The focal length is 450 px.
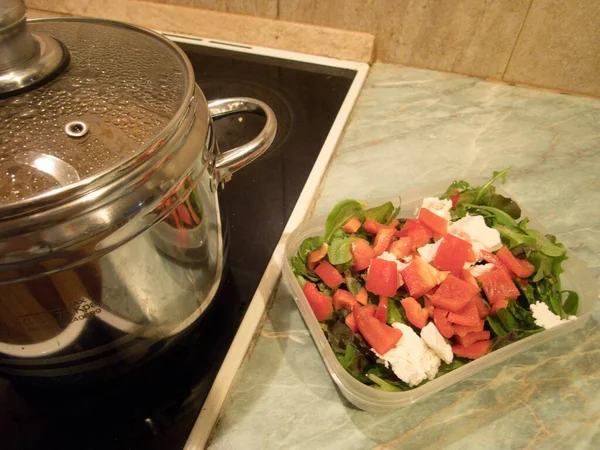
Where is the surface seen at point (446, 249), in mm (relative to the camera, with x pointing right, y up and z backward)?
(184, -31, -571)

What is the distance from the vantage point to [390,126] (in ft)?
2.97

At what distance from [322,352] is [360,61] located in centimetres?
73

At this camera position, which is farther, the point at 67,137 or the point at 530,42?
the point at 530,42

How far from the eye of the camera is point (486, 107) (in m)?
0.95

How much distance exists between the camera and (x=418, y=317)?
0.54 meters

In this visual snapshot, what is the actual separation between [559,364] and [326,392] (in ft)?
0.95

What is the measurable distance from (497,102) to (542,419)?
2.19ft

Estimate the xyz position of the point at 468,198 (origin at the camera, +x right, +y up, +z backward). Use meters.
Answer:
(0.25, 0.04, -0.67)

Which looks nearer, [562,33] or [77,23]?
[77,23]

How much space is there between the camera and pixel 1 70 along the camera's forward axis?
39 cm

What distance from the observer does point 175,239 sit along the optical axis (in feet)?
1.41

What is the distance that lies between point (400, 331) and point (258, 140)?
0.87ft

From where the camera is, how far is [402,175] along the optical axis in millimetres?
810

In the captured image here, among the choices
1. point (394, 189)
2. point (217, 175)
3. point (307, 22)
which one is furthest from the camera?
point (307, 22)

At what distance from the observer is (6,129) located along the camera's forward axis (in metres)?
0.37

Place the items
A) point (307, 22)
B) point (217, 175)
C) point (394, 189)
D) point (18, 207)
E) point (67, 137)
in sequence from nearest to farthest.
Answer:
point (18, 207) < point (67, 137) < point (217, 175) < point (394, 189) < point (307, 22)

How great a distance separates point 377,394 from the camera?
48 cm

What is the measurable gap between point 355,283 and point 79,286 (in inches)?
12.9

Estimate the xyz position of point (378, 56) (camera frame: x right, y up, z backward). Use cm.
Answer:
(18, 39, -104)

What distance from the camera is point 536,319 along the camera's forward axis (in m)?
0.54

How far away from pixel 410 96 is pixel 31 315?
83 centimetres

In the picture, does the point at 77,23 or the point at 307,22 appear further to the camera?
the point at 307,22
